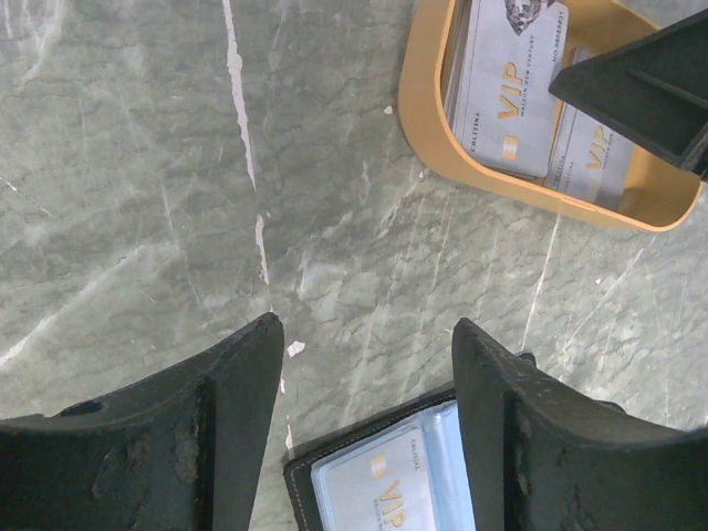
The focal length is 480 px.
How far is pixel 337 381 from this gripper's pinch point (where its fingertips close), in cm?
9.6

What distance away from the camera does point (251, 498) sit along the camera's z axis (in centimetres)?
11.8

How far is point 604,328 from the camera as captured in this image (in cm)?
30.8

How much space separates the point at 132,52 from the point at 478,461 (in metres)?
0.187

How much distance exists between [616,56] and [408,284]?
0.461ft

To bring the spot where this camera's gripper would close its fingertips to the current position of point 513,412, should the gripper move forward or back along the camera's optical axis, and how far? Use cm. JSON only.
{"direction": "back", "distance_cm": 7.2}

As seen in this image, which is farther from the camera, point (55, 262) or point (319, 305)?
point (319, 305)

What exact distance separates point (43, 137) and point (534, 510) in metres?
0.197

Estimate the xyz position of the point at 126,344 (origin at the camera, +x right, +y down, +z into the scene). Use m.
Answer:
(-0.092, 0.032, 0.199)

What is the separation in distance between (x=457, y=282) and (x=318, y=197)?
3.57 inches

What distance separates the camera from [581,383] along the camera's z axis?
305mm

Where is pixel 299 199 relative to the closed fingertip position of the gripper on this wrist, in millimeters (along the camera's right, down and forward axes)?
(-28, -48, 70)

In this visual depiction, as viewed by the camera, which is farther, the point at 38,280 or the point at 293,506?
the point at 293,506

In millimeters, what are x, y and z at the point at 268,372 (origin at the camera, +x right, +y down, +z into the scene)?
(-23, 29, 132)

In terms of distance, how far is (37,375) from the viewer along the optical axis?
18.8 cm

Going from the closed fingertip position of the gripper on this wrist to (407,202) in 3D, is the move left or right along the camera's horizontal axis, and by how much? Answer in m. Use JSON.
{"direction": "right", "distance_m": 0.023}

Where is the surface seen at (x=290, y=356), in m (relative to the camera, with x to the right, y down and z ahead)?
(-0.029, 0.043, 0.226)

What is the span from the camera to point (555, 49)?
0.755 ft

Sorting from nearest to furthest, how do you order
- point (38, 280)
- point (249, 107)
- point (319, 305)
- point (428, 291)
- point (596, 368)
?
1. point (38, 280)
2. point (249, 107)
3. point (319, 305)
4. point (428, 291)
5. point (596, 368)

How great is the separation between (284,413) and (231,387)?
13.5 cm

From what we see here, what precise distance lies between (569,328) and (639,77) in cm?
15.8

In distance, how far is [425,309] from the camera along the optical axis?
25.1 cm

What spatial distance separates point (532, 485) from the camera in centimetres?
6.6

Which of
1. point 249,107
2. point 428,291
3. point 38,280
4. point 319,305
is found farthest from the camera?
point 428,291

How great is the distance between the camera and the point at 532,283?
0.278 m

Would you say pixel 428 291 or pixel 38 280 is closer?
pixel 38 280

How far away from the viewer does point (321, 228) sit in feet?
0.736
